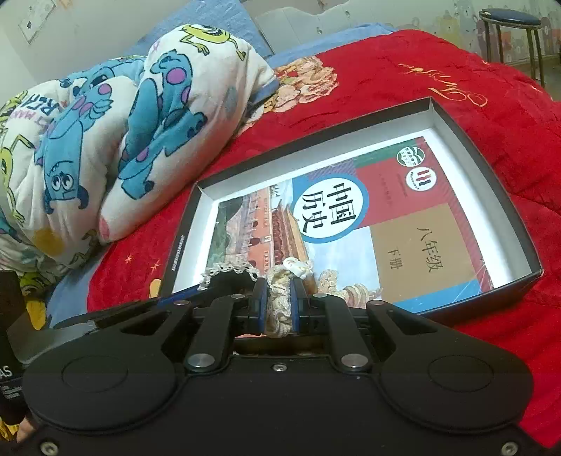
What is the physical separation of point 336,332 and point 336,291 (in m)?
0.129

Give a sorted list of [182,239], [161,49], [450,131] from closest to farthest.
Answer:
[450,131]
[182,239]
[161,49]

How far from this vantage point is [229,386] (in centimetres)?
4.8

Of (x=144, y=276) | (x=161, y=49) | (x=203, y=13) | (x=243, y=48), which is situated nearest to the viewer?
(x=144, y=276)

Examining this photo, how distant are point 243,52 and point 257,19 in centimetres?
61.3

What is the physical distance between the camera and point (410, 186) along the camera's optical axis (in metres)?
0.219

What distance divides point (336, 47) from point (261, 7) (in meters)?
0.485

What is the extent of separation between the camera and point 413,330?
0.232 ft

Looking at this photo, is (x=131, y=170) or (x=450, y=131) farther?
(x=131, y=170)

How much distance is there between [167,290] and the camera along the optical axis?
0.258 metres

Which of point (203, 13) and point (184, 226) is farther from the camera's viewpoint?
point (203, 13)

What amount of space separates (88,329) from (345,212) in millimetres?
238

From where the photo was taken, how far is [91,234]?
18.05 inches

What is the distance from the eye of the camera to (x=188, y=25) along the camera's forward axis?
427 mm

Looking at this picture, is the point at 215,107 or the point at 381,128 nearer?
the point at 381,128

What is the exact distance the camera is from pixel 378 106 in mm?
322

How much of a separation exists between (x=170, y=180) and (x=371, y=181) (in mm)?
327

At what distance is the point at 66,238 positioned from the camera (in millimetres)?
413

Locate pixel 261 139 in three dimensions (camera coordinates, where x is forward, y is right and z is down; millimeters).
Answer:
(423, -31, -138)

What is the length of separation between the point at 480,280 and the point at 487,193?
0.235 ft

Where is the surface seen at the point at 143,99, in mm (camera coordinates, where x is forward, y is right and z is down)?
(366, -232, -208)

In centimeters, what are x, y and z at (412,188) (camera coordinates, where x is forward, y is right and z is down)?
(21.7, 12.1, -3.0)

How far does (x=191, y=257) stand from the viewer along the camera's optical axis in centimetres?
30.2
